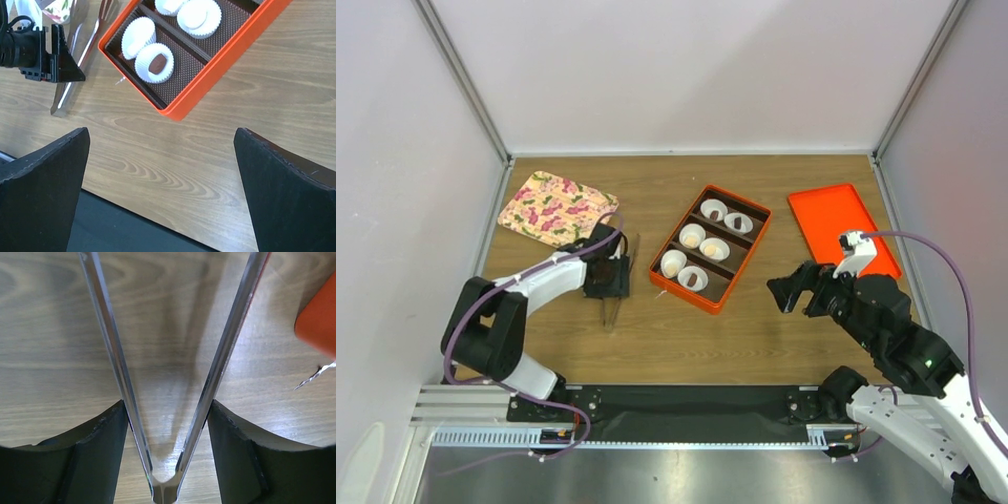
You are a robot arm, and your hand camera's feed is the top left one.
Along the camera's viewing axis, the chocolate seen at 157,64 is 435 mm out.
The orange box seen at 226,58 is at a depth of 379 mm.
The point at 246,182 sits 132 mm from the camera.
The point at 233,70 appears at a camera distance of 407 mm.
